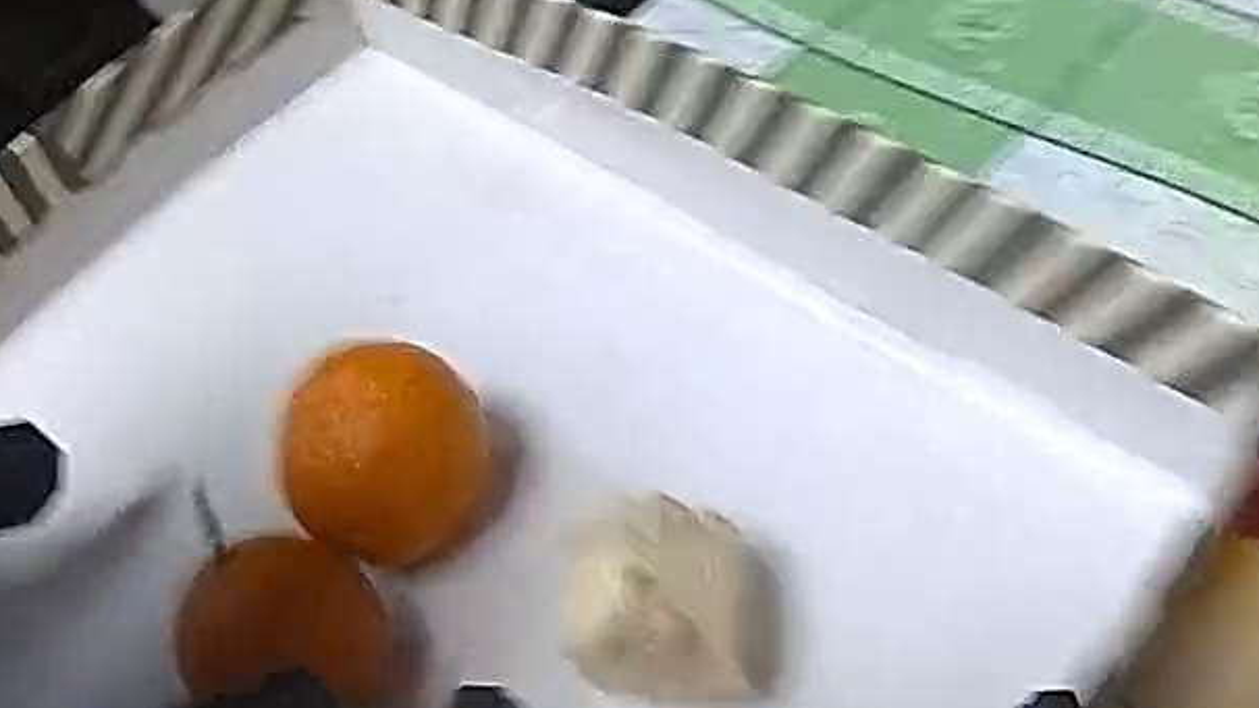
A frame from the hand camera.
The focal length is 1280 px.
the orange at column 385, row 455 width - 3 cm.
